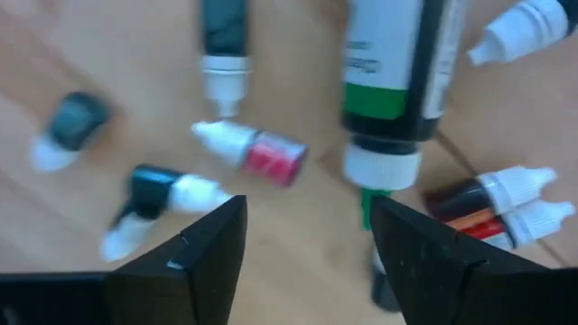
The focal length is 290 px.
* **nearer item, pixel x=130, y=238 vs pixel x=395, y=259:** Pixel x=395, y=259.
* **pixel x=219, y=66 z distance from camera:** 11.2 centimetres.
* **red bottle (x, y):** x=262, y=148
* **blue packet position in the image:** Not visible.
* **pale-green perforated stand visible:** No.
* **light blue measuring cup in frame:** No.
